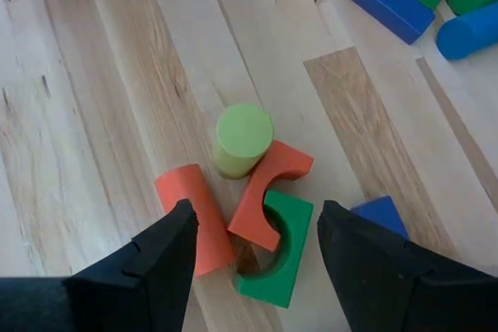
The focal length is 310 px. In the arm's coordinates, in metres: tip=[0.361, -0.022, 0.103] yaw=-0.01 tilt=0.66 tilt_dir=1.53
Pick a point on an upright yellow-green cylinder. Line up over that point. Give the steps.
Upright yellow-green cylinder: at (239, 137)
Going straight down, the gripper lands at: (244, 233)
Error right in the image ≈ -0.003 m
Error up in the image ≈ 0.044 m
Image right, in the arm's axes = (cos(yaw), sin(yaw)) = (cos(-0.01), sin(-0.01)) = (1.000, -0.010)
Image up, in the arm's axes = (-sin(yaw), cos(yaw)) = (0.010, 1.000)
Move = error right · image right + error up · image up = -0.003 · (1.000, -0.010) + 0.044 · (0.010, 1.000) = (-0.003, 0.044) m
Goal = tip + move = (0.361, -0.022) + (-0.003, 0.044) = (0.358, 0.022) m
Distance to move = √((-0.003)² + 0.044²) = 0.044 m
Already lined up (within 0.02 m)? 0.044 ≥ 0.02, so no
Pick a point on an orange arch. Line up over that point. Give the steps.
Orange arch: at (275, 180)
Going straight down, the gripper lands at: (244, 233)
Error right in the image ≈ 0.020 m
Error up in the image ≈ 0.032 m
Image right, in the arm's axes = (cos(yaw), sin(yaw)) = (cos(-0.01), sin(-0.01)) = (1.000, -0.010)
Image up, in the arm's axes = (-sin(yaw), cos(yaw)) = (0.010, 1.000)
Move = error right · image right + error up · image up = 0.020 · (1.000, -0.010) + 0.032 · (0.010, 1.000) = (0.020, 0.032) m
Goal = tip + move = (0.361, -0.022) + (0.020, 0.032) = (0.381, 0.010) m
Distance to move = √(0.020² + 0.032²) = 0.038 m
Already lined up (within 0.02 m)? 0.038 ≥ 0.02, so no
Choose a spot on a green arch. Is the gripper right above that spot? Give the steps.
Green arch: at (287, 251)
Going straight down, the gripper lands at: (244, 233)
Error right in the image ≈ 0.025 m
Error up in the image ≈ -0.010 m
Image right, in the arm's axes = (cos(yaw), sin(yaw)) = (cos(-0.01), sin(-0.01)) = (1.000, -0.010)
Image up, in the arm's axes = (-sin(yaw), cos(yaw)) = (0.010, 1.000)
Move = error right · image right + error up · image up = 0.025 · (1.000, -0.010) + (-0.010) · (0.010, 1.000) = (0.025, -0.010) m
Goal = tip + move = (0.361, -0.022) + (0.025, -0.010) = (0.386, -0.032) m
Distance to move = √(0.025² + (-0.010)²) = 0.027 m
Lined up (within 0.02 m)? 0.027 ≥ 0.02, so no
